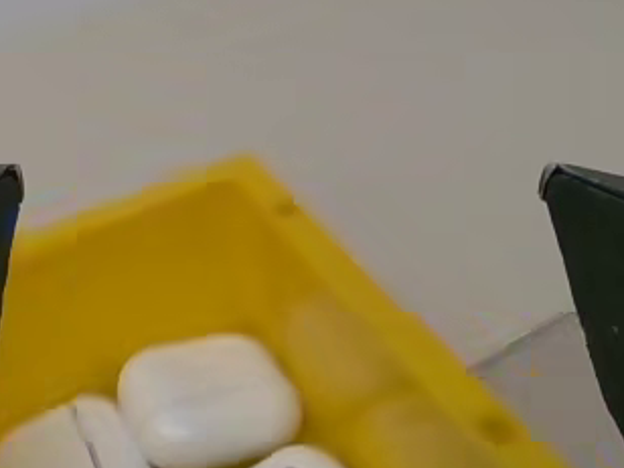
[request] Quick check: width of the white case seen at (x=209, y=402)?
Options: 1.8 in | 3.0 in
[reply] 1.8 in
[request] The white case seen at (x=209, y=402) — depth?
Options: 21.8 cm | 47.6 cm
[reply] 21.8 cm
